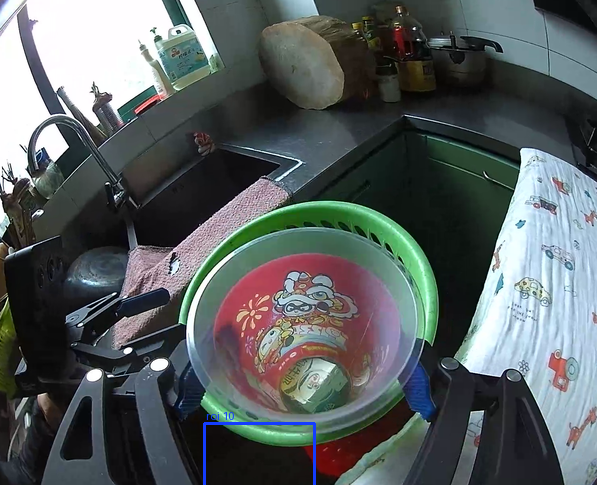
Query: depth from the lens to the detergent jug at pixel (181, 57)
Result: 21.8 inches
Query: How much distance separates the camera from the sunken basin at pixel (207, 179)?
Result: 27.2 inches
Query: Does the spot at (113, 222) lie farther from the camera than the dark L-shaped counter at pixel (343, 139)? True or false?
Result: true
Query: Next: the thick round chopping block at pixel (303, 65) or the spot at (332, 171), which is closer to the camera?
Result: the spot at (332, 171)
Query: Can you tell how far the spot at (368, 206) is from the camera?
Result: 21.5 inches
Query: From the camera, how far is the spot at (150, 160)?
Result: 25.0 inches
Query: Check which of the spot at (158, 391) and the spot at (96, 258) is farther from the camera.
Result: the spot at (96, 258)
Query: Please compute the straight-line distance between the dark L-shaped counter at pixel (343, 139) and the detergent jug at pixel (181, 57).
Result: 23.8 inches
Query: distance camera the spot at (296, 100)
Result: 27.5 inches
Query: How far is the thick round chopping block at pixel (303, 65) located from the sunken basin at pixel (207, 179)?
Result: 17.1 inches
